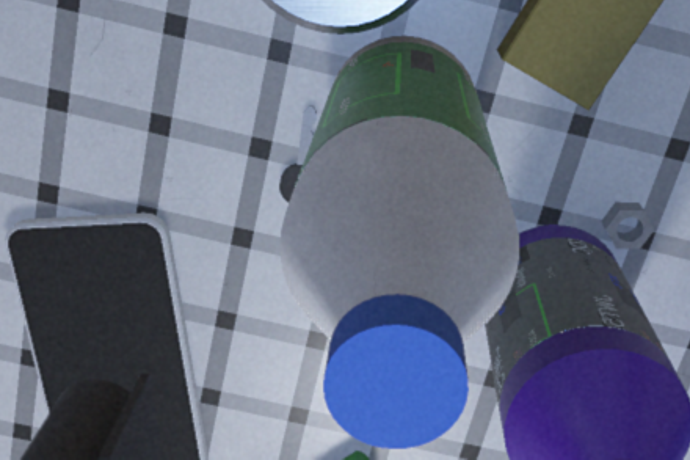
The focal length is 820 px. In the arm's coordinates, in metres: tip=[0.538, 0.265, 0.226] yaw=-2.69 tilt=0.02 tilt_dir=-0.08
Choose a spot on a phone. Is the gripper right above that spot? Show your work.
Phone: at (108, 314)
Spot straight below the gripper: (431, 23)
Error right in the picture ≈ -0.155 m
Error up in the picture ≈ -0.137 m
Picture right, in the arm's axes = (cos(yaw), sin(yaw)) = (cos(-2.69), sin(-2.69)) = (-0.900, -0.436)
Picture up, in the arm's axes = (-sin(yaw), cos(yaw)) = (0.436, -0.900)
Move = error right × picture right + error up × picture up = -0.155 × (-0.900, -0.436) + (-0.137) × (0.436, -0.900) = (0.080, 0.191) m
Goal = tip + move = (0.538, 0.265) + (0.080, 0.191) = (0.618, 0.456) m
Distance to move = √(0.080² + 0.191²) = 0.207 m
Lined up (within 0.02 m)? 0.207 ≥ 0.02, so no
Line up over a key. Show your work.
Key: at (294, 168)
Spot straight below the gripper: (431, 23)
Error right in the picture ≈ -0.063 m
Error up in the picture ≈ -0.065 m
Picture right, in the arm's axes = (cos(yaw), sin(yaw)) = (cos(-2.69), sin(-2.69)) = (-0.900, -0.436)
Picture up, in the arm's axes = (-sin(yaw), cos(yaw)) = (0.436, -0.900)
Move = error right × picture right + error up × picture up = -0.063 × (-0.900, -0.436) + (-0.065) × (0.436, -0.900) = (0.028, 0.086) m
Goal = tip + move = (0.538, 0.265) + (0.028, 0.086) = (0.566, 0.351) m
Distance to move = √(0.028² + 0.086²) = 0.090 m
Already lined up (within 0.02 m)? 0.090 ≥ 0.02, so no
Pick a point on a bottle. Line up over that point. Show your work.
Bottle: at (399, 239)
Spot straight below the gripper: (431, 23)
Error right in the picture ≈ -0.012 m
Error up in the picture ≈ -0.020 m
Picture right, in the arm's axes = (cos(yaw), sin(yaw)) = (cos(-2.69), sin(-2.69)) = (-0.900, -0.436)
Picture up, in the arm's axes = (-sin(yaw), cos(yaw)) = (0.436, -0.900)
Move = error right × picture right + error up × picture up = -0.012 × (-0.900, -0.436) + (-0.020) × (0.436, -0.900) = (0.002, 0.023) m
Goal = tip + move = (0.538, 0.265) + (0.002, 0.023) = (0.540, 0.288) m
Distance to move = √(0.002² + 0.023²) = 0.023 m
Already lined up (within 0.02 m)? 0.023 ≥ 0.02, so no
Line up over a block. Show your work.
Block: at (590, 8)
Spot straight below the gripper: (431, 23)
Error right in the picture ≈ 0.064 m
Error up in the picture ≈ 0.009 m
Picture right, in the arm's axes = (cos(yaw), sin(yaw)) = (cos(-2.69), sin(-2.69)) = (-0.900, -0.436)
Picture up, in the arm's axes = (-sin(yaw), cos(yaw)) = (0.436, -0.900)
Move = error right × picture right + error up × picture up = 0.064 × (-0.900, -0.436) + 0.009 × (0.436, -0.900) = (-0.054, -0.036) m
Goal = tip + move = (0.538, 0.265) + (-0.054, -0.036) = (0.484, 0.229) m
Distance to move = √((-0.054)² + (-0.036)²) = 0.065 m
Already lined up (within 0.02 m)? 0.065 ≥ 0.02, so no
